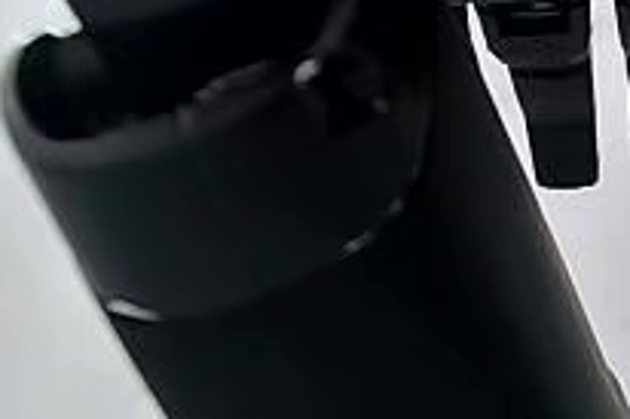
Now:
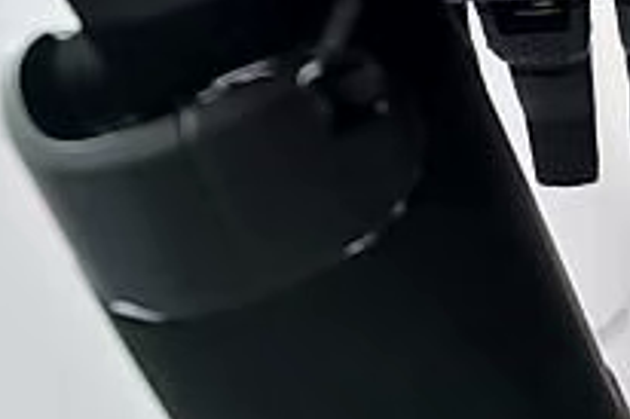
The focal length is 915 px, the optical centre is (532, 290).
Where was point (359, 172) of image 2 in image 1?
on the gripper
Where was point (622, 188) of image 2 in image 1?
out of view
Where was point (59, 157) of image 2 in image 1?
on the gripper
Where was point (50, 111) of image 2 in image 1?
on the gripper
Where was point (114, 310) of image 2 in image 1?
on the gripper
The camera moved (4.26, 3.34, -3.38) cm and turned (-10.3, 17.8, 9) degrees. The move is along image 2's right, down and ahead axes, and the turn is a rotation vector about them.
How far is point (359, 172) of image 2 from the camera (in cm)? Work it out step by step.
Same point in image 1: it moves with the camera, so can't triangulate
Depth ≈ 5.5 cm
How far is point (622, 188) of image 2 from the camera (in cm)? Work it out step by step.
Same point in image 1: out of view, so can't triangulate
Depth ≈ 56.2 cm
